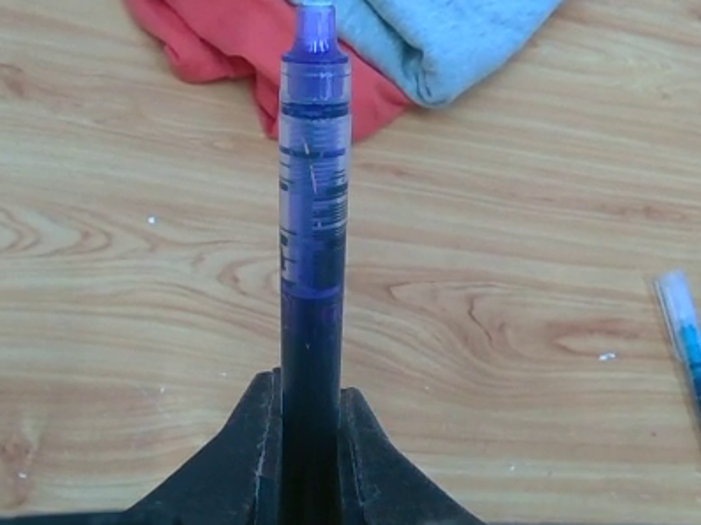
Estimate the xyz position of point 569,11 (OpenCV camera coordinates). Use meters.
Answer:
(0.139, -0.159, 0.457)

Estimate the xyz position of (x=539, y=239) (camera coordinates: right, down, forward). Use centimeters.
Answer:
(9.6, -1.1, 35.8)

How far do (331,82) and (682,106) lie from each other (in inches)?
16.33

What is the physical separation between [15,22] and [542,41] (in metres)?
0.298

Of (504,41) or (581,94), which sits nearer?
(504,41)

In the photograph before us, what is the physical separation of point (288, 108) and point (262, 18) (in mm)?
263

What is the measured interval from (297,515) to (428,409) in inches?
7.43

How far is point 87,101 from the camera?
1.064ft

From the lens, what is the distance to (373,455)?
0.101 meters

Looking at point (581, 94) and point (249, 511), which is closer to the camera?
point (249, 511)

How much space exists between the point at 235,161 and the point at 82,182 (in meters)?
0.071

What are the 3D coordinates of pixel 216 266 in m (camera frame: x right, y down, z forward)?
(-0.059, 0.002, 0.300)

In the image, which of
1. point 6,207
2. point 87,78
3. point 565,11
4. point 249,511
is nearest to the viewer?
point 249,511

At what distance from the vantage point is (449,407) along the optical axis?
0.298 metres

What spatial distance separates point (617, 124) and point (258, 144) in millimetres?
216

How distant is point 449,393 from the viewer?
0.301m

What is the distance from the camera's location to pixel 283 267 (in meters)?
0.101

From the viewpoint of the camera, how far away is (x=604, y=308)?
347 millimetres

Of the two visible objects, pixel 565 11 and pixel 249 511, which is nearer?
pixel 249 511

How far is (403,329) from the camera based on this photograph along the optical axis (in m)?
0.310

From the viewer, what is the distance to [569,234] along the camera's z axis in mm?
365

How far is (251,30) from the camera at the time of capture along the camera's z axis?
0.331 meters

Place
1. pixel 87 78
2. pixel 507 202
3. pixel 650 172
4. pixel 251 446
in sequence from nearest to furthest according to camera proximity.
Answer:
pixel 251 446, pixel 87 78, pixel 507 202, pixel 650 172
